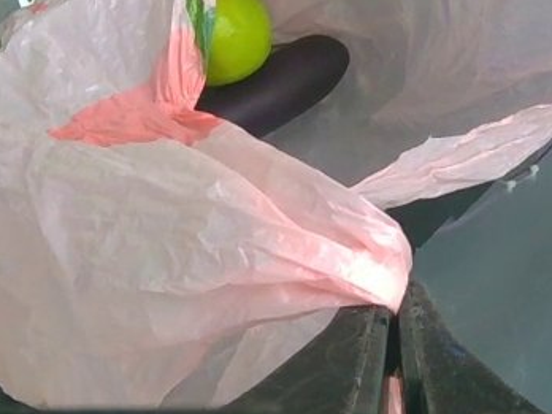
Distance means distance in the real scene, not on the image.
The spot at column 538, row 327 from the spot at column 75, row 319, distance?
~64.0 cm.
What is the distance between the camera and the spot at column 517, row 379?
~68.5 cm.
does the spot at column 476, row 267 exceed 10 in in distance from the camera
Yes.
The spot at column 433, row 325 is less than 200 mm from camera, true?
Yes.
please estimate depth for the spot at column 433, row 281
~62.4 cm.
